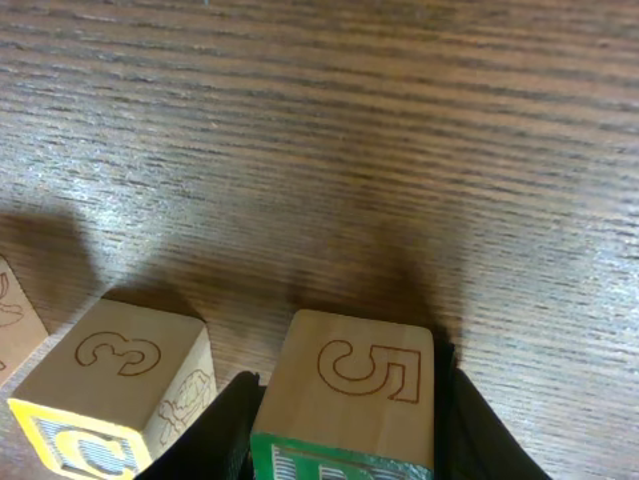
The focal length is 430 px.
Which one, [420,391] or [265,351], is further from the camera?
[265,351]

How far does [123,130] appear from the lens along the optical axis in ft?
0.262

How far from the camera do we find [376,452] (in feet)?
0.227

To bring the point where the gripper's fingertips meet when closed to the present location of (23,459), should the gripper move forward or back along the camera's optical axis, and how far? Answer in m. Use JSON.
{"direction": "forward", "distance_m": 0.093}

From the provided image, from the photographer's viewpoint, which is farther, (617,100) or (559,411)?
(559,411)

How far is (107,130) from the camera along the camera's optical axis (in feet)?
0.265

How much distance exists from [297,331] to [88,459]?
2.10 inches

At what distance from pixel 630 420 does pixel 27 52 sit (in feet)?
0.461

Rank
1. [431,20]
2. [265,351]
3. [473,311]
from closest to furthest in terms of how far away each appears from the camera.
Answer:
[431,20], [473,311], [265,351]

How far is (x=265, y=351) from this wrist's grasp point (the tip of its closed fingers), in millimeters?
19

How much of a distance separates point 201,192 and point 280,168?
1.8 centimetres

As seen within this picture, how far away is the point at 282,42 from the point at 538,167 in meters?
0.044

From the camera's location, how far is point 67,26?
71 mm

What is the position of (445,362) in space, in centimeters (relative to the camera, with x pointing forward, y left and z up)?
(9.3, -2.7, -2.6)

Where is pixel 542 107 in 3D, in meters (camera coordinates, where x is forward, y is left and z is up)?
(0.062, -0.033, 0.019)

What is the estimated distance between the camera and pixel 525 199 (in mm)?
71

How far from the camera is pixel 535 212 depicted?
0.071 m

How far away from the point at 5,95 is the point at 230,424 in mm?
74

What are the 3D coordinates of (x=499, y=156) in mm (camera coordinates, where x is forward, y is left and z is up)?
(68, -28, 13)

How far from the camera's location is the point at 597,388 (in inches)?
3.54

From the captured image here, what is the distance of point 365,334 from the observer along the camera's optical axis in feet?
0.293

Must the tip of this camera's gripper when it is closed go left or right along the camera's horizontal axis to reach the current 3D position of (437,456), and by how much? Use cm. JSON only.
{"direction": "right", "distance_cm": 2.1}

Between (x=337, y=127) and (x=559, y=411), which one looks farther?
(x=559, y=411)

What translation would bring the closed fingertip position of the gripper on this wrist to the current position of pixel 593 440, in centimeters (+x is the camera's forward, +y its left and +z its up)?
(0.4, -6.3, -1.2)

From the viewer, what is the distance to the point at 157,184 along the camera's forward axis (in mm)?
85

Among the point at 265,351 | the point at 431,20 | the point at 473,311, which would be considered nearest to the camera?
the point at 431,20
